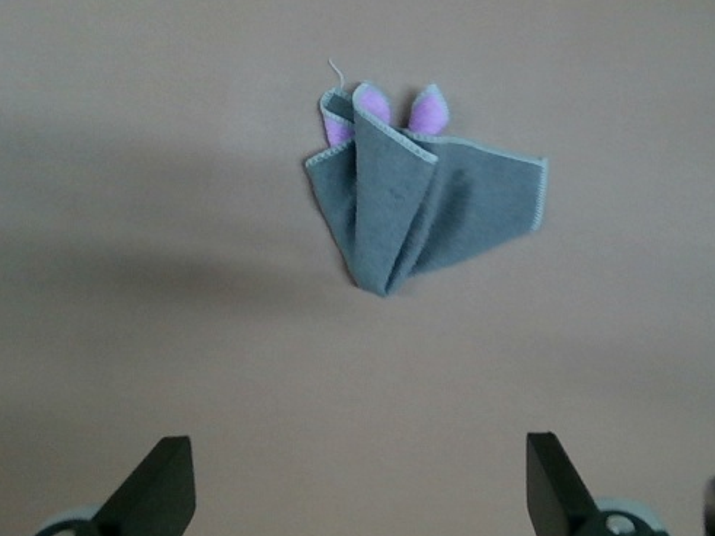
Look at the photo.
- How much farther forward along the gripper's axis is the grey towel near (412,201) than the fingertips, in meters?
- About 0.23 m.
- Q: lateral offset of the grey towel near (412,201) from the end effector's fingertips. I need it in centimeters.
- Right 2 cm.
